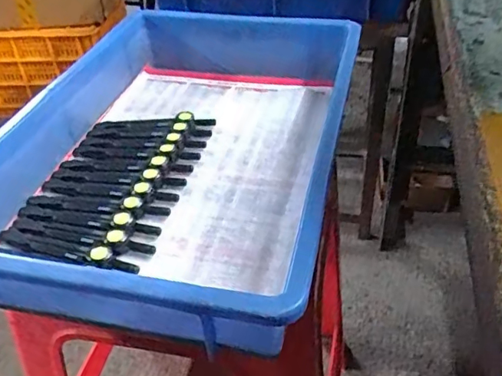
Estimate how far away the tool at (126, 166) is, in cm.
49.6
